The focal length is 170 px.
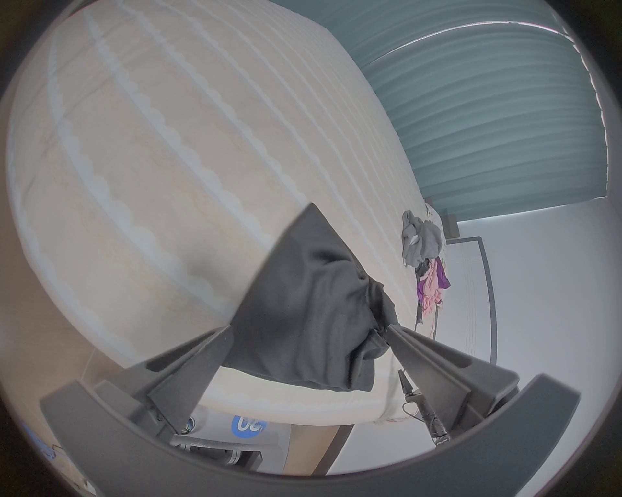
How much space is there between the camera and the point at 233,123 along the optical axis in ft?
0.494

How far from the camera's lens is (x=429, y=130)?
3.329 ft

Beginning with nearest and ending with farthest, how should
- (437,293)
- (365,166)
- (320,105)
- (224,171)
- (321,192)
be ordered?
1. (224,171)
2. (321,192)
3. (320,105)
4. (365,166)
5. (437,293)

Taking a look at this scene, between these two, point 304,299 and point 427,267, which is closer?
point 304,299

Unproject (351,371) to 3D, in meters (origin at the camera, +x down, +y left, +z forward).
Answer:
(0.182, -0.061, 0.211)

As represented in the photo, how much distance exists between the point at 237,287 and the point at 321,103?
1.235 ft

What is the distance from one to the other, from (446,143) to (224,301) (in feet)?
5.777

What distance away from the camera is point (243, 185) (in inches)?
6.16

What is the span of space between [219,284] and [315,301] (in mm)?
104

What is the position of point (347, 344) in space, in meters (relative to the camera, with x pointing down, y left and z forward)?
(0.133, -0.052, 0.213)

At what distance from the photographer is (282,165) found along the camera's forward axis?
195 millimetres

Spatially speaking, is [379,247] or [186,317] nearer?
[186,317]

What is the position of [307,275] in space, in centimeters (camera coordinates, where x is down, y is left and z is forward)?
(2.9, 0.4, 18.6)

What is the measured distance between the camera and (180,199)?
114 millimetres

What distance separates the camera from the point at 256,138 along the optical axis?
0.171 meters

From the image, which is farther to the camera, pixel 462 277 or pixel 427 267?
pixel 462 277

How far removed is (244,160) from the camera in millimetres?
158

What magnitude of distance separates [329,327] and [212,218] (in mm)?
177

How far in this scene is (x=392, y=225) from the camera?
0.458 metres

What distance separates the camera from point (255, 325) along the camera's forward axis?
136mm

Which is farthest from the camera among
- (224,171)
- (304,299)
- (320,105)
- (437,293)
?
(437,293)

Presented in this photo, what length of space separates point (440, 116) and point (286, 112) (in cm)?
150.8

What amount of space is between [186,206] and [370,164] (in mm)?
433
